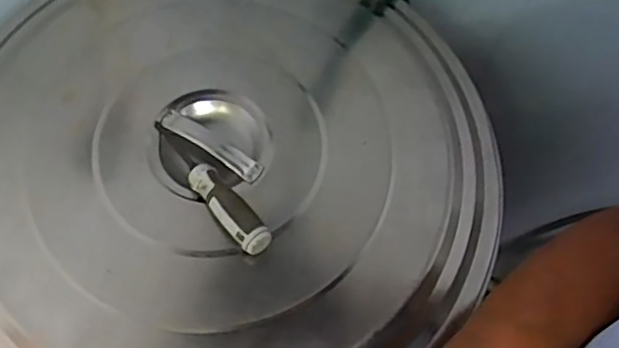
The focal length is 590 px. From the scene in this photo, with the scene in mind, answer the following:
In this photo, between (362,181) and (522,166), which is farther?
(522,166)

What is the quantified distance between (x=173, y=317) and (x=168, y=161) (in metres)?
0.171

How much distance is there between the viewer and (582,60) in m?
0.791

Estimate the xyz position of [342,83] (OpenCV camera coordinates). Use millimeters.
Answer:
(37, -102, 670)

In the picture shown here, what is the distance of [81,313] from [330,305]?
0.238 meters

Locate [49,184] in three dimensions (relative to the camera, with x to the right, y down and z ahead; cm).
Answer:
(-26.6, 1.0, 58.9)

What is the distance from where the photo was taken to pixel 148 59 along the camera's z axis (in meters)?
0.662

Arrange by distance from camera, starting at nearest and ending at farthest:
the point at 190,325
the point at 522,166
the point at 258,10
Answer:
the point at 190,325, the point at 258,10, the point at 522,166

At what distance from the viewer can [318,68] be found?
68.0cm

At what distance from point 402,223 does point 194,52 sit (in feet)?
0.995

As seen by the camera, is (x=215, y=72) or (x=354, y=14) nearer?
(x=215, y=72)

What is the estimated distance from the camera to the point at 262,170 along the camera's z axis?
0.620 metres

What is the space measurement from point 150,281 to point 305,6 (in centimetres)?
37.6

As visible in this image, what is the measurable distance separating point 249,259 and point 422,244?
6.98 inches

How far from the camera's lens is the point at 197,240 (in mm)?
578

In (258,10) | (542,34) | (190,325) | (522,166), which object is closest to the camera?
(190,325)

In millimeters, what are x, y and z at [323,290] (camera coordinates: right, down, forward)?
(13, 113, 571)

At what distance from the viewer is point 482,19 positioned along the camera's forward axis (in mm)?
790

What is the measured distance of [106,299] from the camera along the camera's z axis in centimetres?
55.3

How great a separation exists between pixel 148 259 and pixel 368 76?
318mm

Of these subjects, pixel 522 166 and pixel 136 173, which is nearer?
pixel 136 173

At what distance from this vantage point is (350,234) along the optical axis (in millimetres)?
593

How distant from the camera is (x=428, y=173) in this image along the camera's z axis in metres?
0.643
